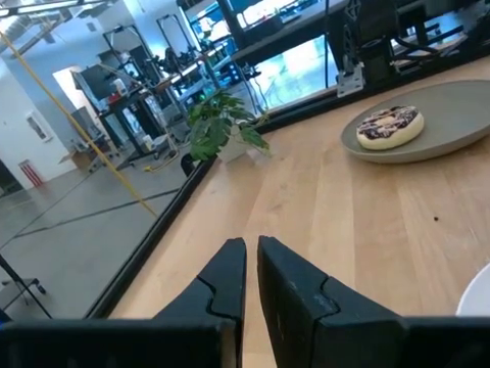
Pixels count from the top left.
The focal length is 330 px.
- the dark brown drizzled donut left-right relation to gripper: right
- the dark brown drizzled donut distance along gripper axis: 334 mm
